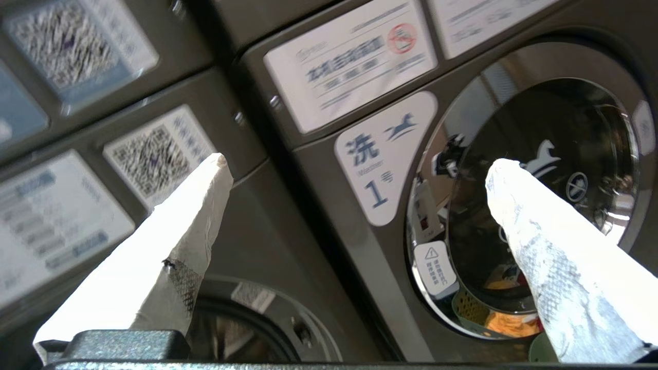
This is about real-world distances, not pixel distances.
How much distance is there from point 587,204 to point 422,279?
0.364m

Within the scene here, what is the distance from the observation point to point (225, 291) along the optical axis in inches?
17.43

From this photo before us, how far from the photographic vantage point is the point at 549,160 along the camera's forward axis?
0.545 meters

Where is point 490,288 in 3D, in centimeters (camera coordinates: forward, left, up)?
(59.8, -29.2, -17.6)

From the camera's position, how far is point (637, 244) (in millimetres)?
674

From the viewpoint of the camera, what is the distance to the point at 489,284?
593 mm

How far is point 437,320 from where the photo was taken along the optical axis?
0.576 metres

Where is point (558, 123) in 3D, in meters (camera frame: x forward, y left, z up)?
(0.528, -0.368, 0.108)

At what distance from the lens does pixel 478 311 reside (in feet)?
1.919

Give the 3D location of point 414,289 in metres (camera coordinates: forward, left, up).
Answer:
(0.530, -0.136, -0.156)

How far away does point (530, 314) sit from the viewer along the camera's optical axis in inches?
24.64

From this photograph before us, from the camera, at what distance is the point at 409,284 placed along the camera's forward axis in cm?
52.9

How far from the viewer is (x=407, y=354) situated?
1.949 ft

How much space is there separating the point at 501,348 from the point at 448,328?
0.172 metres
